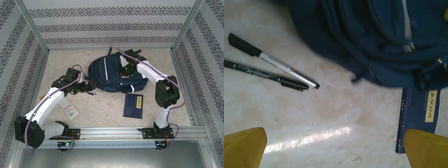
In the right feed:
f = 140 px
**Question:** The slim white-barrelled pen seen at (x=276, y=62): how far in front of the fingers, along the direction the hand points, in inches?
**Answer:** 5.1 in

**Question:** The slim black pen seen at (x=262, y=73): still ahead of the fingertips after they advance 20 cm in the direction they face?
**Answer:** no

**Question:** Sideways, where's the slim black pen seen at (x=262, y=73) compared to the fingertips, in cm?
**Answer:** left 10.2 cm

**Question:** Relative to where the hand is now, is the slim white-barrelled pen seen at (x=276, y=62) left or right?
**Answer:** left

